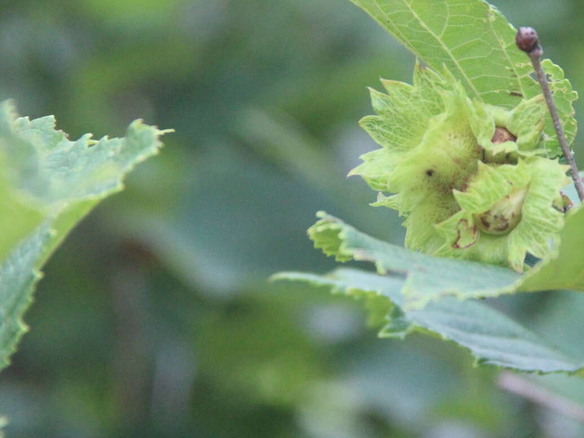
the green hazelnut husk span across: 1.5 in
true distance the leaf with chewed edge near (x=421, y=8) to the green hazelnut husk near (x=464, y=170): 1.3 in
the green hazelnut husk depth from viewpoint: 12.6 in
